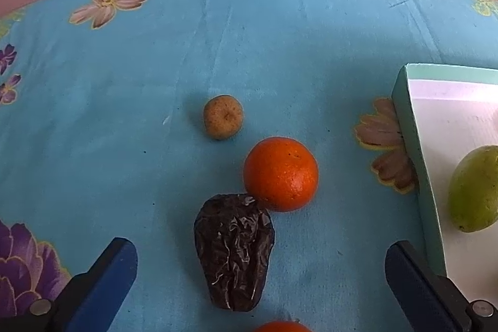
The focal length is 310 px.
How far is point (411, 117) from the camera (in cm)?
16.2
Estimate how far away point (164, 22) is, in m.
0.255
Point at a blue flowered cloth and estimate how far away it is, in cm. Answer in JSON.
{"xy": [58, 137], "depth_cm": 19.8}
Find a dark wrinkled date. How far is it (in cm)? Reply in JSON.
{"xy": [234, 234], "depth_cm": 13.4}
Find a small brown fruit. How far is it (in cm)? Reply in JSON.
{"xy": [223, 114], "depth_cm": 18.3}
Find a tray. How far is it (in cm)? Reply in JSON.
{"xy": [462, 119], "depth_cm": 19.0}
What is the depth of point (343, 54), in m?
0.227
